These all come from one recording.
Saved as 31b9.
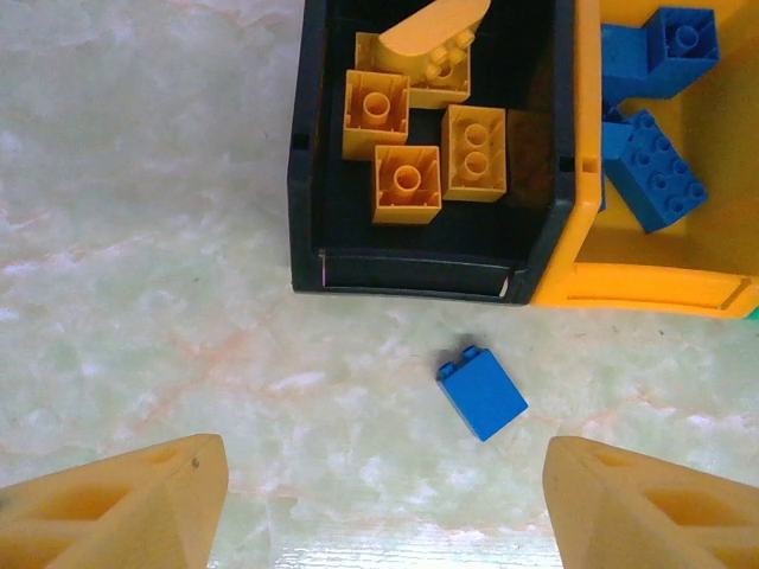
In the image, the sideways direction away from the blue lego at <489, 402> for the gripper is left.
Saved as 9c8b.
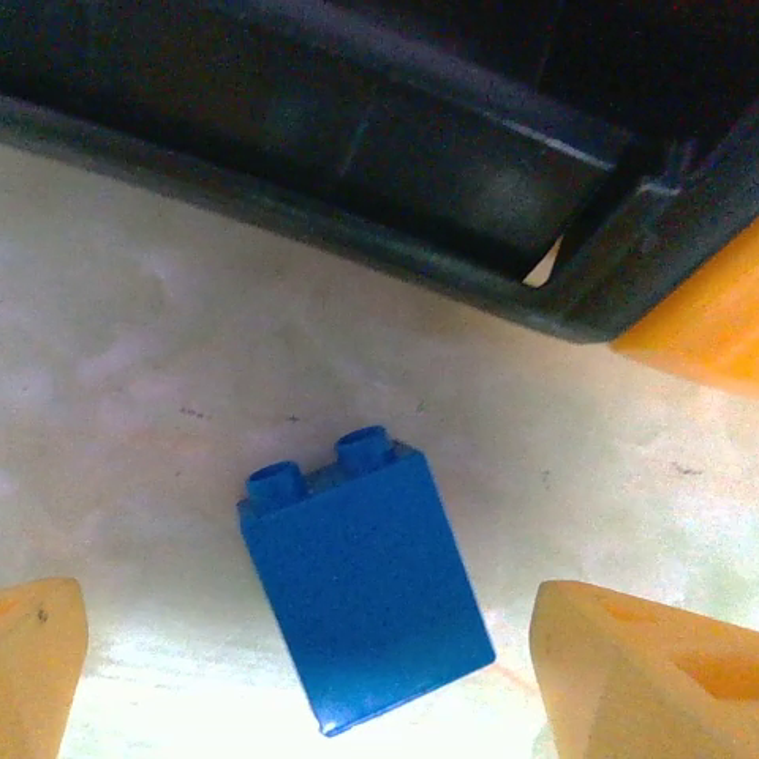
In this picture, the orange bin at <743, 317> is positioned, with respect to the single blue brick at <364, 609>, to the right.
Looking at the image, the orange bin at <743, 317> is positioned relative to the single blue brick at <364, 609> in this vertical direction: up.
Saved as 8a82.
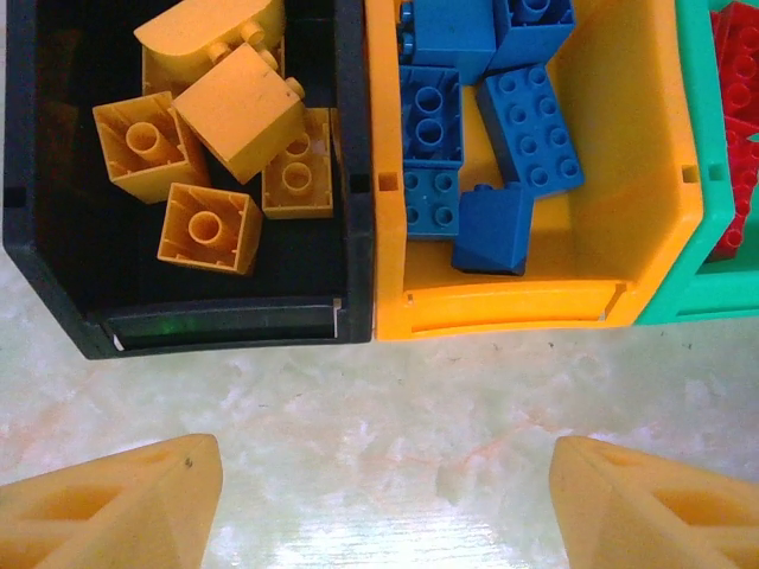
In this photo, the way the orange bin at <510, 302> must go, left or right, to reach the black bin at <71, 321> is left.
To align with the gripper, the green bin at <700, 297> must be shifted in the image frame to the left.
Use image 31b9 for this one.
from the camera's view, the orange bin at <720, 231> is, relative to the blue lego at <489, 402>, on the right.
